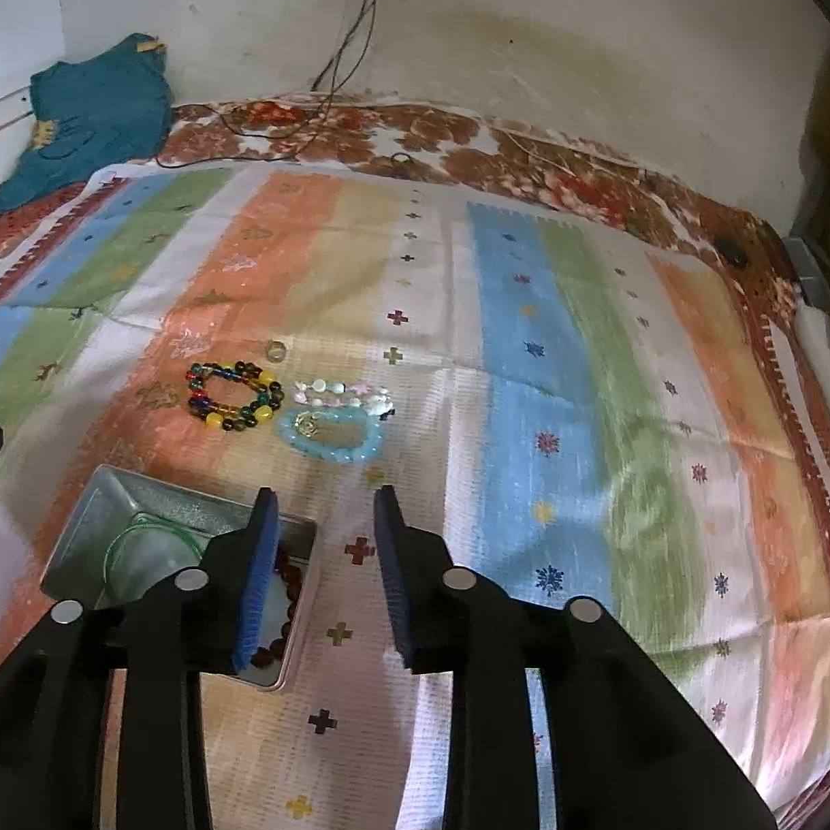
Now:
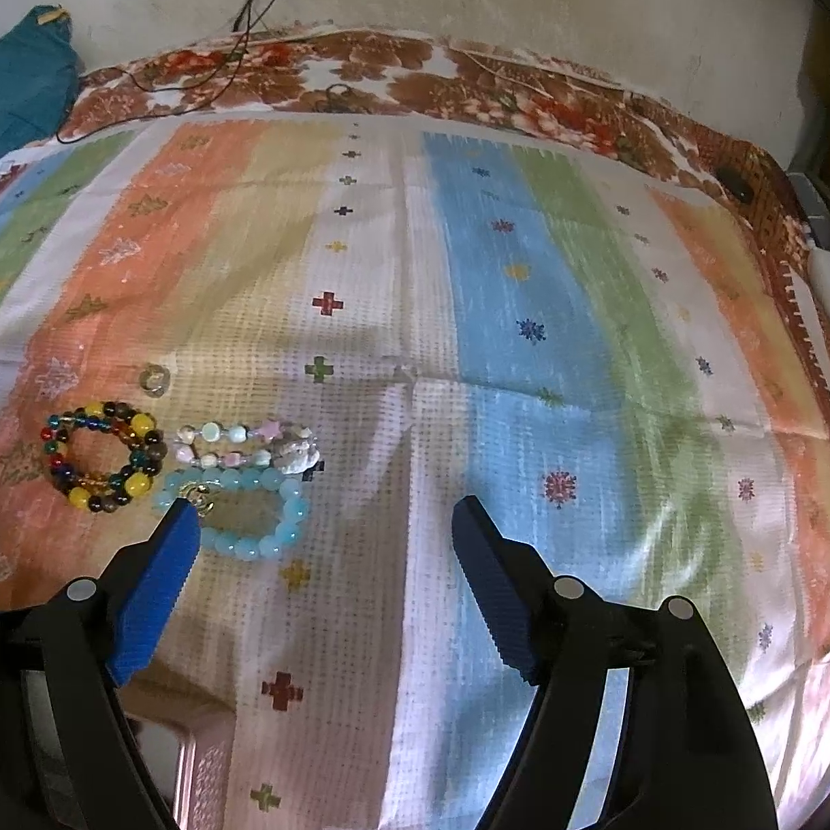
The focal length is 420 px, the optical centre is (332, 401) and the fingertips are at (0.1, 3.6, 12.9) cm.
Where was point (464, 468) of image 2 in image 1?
[484, 422]
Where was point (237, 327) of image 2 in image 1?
[338, 325]
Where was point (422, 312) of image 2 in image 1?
[461, 330]
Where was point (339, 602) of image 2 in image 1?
[402, 491]
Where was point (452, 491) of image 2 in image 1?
[476, 435]
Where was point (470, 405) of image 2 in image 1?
[489, 385]
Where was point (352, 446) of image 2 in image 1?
[413, 402]
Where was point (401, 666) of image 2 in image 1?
[443, 534]
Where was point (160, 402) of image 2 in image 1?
[279, 366]
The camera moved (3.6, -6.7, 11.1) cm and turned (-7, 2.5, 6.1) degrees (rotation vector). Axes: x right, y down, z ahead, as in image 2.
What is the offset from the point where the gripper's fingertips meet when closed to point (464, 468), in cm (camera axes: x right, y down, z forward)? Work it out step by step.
Match in image 1: (484, 422)
Lens distortion: small
Without the rotation = (484, 422) rotated by (7, -2.5, -6.1) degrees = (463, 356)
Shift in y = 356 - 468 = -112 px
Pixels from centre = 356 - 401 = -45 px
Depth = (focal length · move down - pixels from centre · move ahead) / shift = (420 · (-6.7) - (-45) · 11.1) / (-112) = (-2814 - (-499.5)) / (-112) = -2314.5 / (-112) = 20.7 cm
Right of the camera ≈ 6.7 cm
Down from the camera ≈ 3.4 cm
From the fingertips = (right, down, depth) - fingertips = (6.7, 3.4, 20.7) - (0.1, 3.6, 12.9) = (6.6, -0.2, 7.8) cm
Is that point where the fingertips would close? no
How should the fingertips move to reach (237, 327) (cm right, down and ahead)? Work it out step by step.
Match in image 1: (338, 325)
Lens distortion: small
Without the rotation = (338, 325) rotated by (7, -2.5, -6.1) degrees = (308, 271)
Shift in x = 308 - 237 = 71 px
Pixels from centre = 308 - 332 = -24 px
Depth = (focal length · move right - pixels from centre · move ahead) / shift = (420 · 3.6 - (-24) · 11.1) / 71 = (1512 - (-266.4)) / 71 = 1778.4 / 71 = 25.0 cm
Right of the camera ≈ -5.8 cm
Down from the camera ≈ -4.6 cm
From the fingertips = (right, down, depth) - fingertips = (-5.8, -4.6, 25.0) - (0.1, 3.6, 12.9) = (-5.9, -8.2, 12.1) cm
Is that point where the fingertips would close? no
